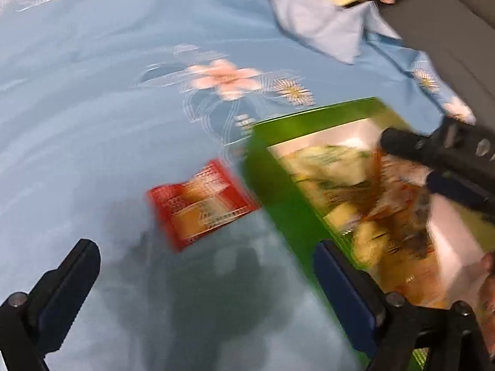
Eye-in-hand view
Is the horizontal gap from the light blue flowered cloth at column 54, row 99 to the left edge bigger than half the image width?

no

If this photo were printed as a transparency, would the light blue flowered cloth at column 54, row 99 appear on the left or right when viewed face-up?

left

